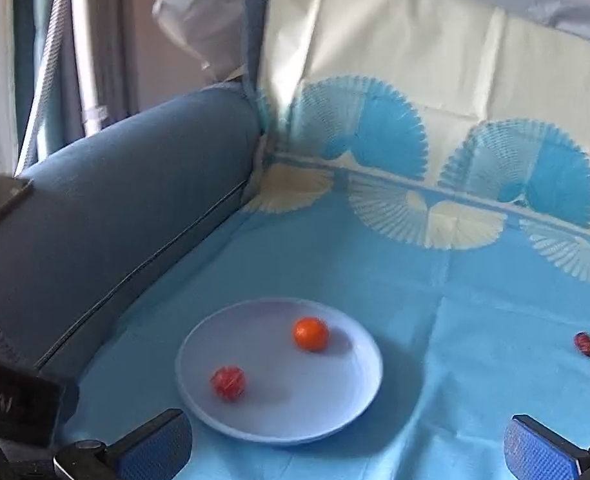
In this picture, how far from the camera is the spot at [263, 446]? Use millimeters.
382 mm
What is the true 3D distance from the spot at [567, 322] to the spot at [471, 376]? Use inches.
7.1 in
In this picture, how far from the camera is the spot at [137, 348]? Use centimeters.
46.7 cm
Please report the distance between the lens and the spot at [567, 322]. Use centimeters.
52.8 cm
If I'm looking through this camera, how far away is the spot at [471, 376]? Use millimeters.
456 mm
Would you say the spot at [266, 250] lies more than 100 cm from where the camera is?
no
